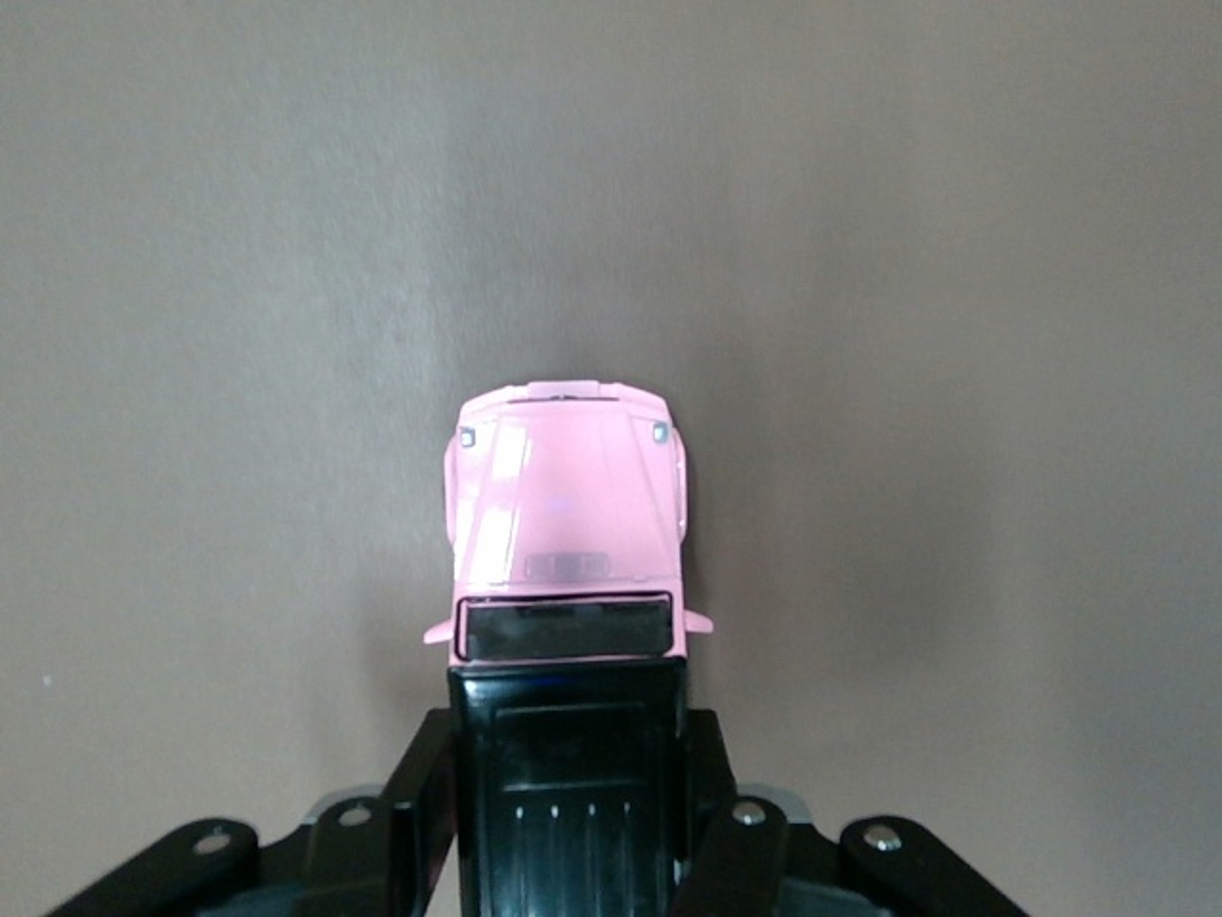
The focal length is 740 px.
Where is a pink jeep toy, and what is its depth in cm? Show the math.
Location: (566, 476)
Opposite edges: (559, 383), (569, 658)
Span in pixels = sqrt((569 - 559)**2 + (658 - 383)**2) = 275 px
Actual span ~ 5.6 cm
Distance = focal length * actual span / span in pixels = 740 * 5.6 / 275 = 15.1 cm
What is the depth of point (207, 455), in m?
0.171
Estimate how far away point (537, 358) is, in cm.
17.4
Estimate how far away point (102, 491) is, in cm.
17.0
